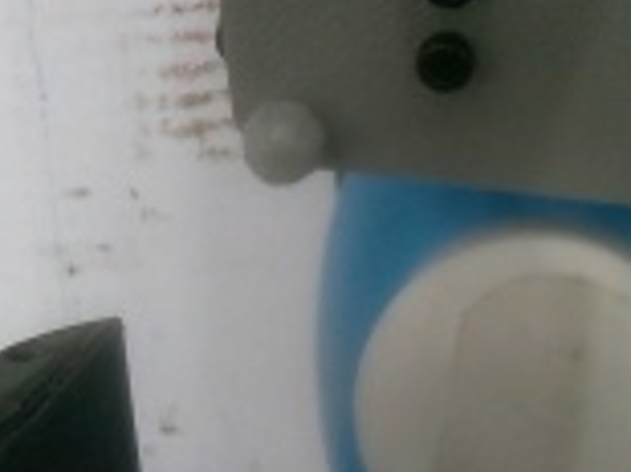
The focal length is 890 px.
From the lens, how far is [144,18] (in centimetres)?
35.6

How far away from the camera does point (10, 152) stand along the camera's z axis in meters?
0.373

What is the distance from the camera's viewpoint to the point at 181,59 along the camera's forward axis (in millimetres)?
357

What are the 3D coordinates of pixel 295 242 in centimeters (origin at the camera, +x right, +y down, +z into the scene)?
(-0.7, 0.3, 35.9)

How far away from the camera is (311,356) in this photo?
36.4 cm

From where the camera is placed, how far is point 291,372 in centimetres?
36.7

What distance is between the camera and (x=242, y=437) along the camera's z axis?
0.375 m

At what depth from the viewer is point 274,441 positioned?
37.3 cm

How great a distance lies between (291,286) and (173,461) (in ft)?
0.306

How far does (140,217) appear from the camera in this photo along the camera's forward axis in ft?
1.208

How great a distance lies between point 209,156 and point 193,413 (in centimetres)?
10.7

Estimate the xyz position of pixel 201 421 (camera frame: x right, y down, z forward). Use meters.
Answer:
(-0.047, 0.078, 0.377)
